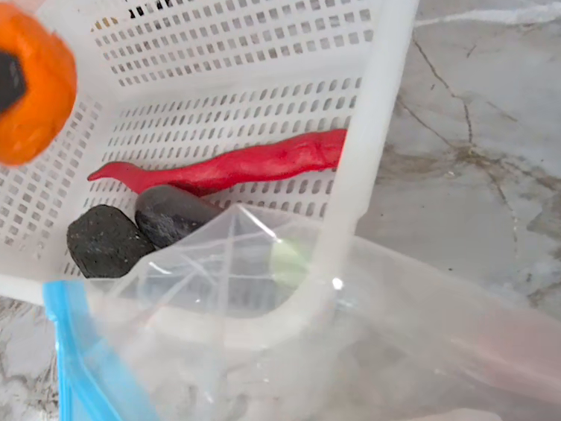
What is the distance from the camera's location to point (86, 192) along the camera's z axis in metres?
0.460

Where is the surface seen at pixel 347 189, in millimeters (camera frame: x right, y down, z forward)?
(25, -7, 222)

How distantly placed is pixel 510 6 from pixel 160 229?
0.257 meters

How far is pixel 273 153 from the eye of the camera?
14.16 inches

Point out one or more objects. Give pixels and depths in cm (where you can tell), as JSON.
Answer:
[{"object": "blue zipper", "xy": [83, 390]}, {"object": "white basket", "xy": [392, 88], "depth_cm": 23.7}]

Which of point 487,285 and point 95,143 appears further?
point 95,143

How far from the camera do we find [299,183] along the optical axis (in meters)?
0.362

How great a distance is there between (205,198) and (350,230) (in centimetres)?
20.3

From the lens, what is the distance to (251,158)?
365 mm

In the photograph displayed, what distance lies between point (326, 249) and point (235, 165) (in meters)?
0.171

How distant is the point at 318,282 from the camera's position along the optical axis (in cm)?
20.2

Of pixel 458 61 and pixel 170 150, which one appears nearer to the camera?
pixel 458 61

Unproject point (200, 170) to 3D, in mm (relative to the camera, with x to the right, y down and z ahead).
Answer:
(-63, -28, 380)

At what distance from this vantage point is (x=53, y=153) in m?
0.447

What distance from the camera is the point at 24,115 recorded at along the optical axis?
0.194 meters

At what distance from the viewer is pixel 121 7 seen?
1.391 feet

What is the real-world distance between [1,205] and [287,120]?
0.828ft

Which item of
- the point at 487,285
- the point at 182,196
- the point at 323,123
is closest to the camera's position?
the point at 487,285
